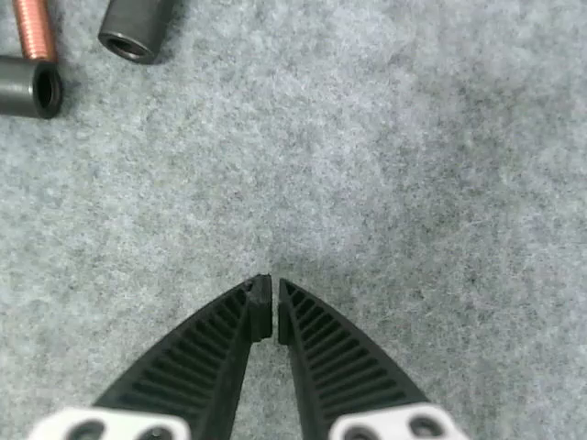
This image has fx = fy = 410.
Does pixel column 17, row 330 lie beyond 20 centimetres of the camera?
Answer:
nope
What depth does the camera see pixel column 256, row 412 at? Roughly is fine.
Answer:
13 centimetres
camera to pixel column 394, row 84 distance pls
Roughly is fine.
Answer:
15 centimetres
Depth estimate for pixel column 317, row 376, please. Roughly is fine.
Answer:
9 centimetres
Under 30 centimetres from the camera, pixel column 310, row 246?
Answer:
yep
